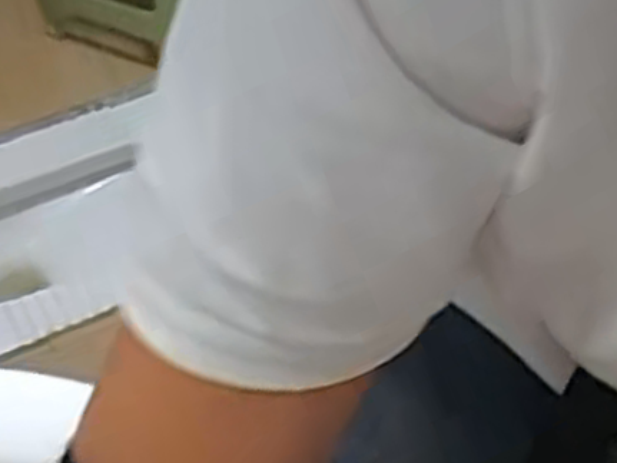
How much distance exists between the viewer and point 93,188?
159.8 cm

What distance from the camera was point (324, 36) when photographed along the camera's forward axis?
0.232 metres

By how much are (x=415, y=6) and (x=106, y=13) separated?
150.7cm

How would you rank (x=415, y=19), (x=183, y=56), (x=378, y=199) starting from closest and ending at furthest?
1. (x=415, y=19)
2. (x=378, y=199)
3. (x=183, y=56)

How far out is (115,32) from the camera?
1.662m

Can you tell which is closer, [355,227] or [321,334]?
[355,227]

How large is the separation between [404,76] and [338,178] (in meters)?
0.037

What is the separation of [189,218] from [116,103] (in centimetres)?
138.7

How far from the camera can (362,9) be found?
22.1cm

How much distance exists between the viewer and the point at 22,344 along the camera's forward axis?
1356mm

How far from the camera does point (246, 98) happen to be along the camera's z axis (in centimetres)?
26.7

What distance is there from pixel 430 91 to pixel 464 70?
0.034 feet

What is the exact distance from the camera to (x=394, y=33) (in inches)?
8.73

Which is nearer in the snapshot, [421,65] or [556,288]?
[421,65]

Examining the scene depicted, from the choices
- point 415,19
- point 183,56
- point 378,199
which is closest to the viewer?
point 415,19

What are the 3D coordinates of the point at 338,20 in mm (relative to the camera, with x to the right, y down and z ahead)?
(7, -48, 227)

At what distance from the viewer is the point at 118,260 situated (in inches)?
63.41

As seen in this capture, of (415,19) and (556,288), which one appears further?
(556,288)

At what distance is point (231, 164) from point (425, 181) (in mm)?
60

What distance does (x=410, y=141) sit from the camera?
0.780 ft

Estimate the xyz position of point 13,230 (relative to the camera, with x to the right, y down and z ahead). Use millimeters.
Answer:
(-466, -2, 1555)

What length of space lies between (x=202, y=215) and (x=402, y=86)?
0.088 metres

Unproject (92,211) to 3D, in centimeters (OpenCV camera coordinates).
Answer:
(-34.9, -3.2, 159.7)
